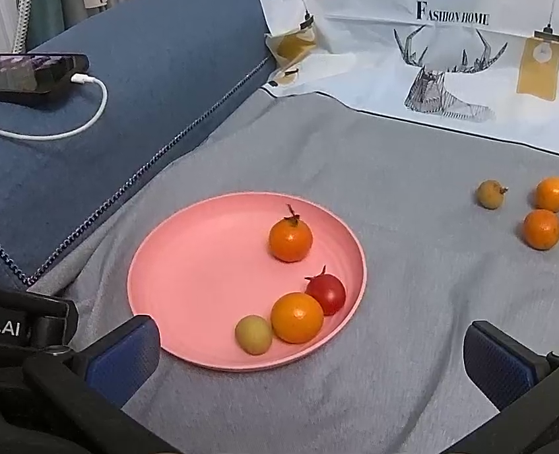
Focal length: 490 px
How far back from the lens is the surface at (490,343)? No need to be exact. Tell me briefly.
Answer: Maybe 0.11 meters.
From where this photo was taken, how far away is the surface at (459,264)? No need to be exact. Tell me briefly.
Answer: The surface at (459,264) sits about 0.42 meters away.
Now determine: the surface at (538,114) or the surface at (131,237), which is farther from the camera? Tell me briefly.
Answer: It would be the surface at (538,114).
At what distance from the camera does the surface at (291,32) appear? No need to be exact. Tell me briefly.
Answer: Its depth is about 0.67 meters.
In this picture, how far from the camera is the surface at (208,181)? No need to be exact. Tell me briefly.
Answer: About 0.52 meters from the camera.
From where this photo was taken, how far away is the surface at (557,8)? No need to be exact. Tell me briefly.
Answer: Around 0.57 meters.
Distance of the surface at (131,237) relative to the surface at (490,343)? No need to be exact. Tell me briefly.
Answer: Estimated: 0.39 meters.
